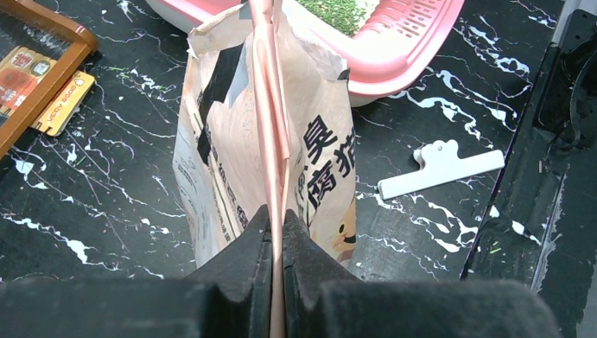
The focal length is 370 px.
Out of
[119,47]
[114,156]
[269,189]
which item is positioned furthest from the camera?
[119,47]

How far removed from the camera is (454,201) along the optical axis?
1.349 feet

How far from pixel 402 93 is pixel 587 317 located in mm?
301

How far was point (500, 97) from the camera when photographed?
18.25 inches

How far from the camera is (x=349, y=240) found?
287 millimetres

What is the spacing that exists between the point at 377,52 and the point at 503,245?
0.245 meters

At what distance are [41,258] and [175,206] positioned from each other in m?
0.136

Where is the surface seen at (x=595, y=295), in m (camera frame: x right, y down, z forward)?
(0.306, 0.130, 0.392)

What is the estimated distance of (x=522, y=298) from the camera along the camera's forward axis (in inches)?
1.30

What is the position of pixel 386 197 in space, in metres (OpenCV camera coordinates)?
(0.093, 0.030, 0.400)

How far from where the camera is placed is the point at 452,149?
41.4 cm

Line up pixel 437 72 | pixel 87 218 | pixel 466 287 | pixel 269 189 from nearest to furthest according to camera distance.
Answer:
1. pixel 466 287
2. pixel 269 189
3. pixel 87 218
4. pixel 437 72

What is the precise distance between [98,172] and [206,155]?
0.257 m

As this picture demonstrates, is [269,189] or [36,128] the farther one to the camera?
[36,128]

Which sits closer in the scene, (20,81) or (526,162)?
(20,81)

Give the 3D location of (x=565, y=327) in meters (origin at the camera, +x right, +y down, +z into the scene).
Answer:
(0.265, 0.157, 0.376)

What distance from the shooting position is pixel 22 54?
0.409 m

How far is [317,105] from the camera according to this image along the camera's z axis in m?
0.206

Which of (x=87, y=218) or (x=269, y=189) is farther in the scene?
(x=87, y=218)

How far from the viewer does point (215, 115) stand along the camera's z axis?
18.2 cm

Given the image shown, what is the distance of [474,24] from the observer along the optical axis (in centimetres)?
49.8

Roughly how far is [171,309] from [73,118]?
17.39 inches

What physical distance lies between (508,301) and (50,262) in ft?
1.359
